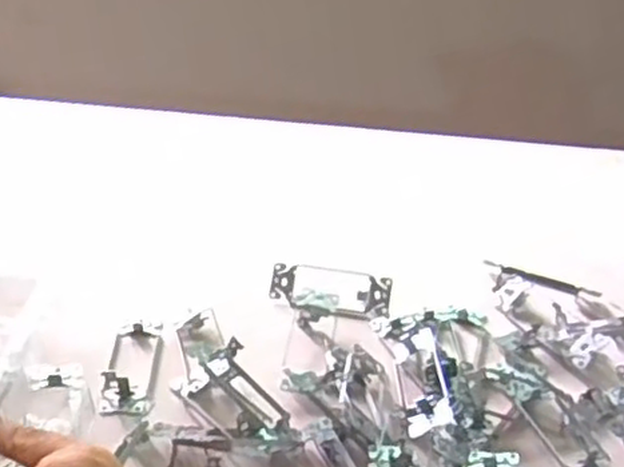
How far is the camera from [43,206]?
84.9 centimetres

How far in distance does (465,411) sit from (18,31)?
4.772 feet

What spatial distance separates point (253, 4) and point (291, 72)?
0.187 meters

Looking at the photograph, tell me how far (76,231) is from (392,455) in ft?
1.452

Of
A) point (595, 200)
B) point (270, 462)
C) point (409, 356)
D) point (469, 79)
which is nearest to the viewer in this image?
point (270, 462)

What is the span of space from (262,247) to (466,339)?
0.217 m

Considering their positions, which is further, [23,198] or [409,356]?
[23,198]

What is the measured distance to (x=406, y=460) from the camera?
53.0 centimetres

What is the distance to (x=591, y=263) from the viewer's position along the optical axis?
739mm

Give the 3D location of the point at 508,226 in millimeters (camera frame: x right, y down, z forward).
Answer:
(189, -7, 779)

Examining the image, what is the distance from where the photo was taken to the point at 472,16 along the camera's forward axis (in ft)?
5.962

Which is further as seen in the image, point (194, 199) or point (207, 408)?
point (194, 199)

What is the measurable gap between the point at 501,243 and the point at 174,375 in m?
0.333

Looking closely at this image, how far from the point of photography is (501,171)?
854 millimetres

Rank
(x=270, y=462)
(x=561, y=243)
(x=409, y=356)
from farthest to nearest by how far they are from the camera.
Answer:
(x=561, y=243), (x=409, y=356), (x=270, y=462)

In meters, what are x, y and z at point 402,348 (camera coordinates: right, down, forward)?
(0.074, 0.094, 0.656)

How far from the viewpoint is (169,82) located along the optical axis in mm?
1780

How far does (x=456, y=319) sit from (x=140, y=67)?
49.28 inches

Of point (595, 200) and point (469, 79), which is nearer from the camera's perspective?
point (595, 200)

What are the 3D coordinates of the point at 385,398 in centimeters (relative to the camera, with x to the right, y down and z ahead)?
(5.6, 12.7, 61.7)

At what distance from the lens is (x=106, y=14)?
169.0 cm

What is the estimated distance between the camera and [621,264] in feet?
2.444

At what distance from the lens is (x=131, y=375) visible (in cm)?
62.7
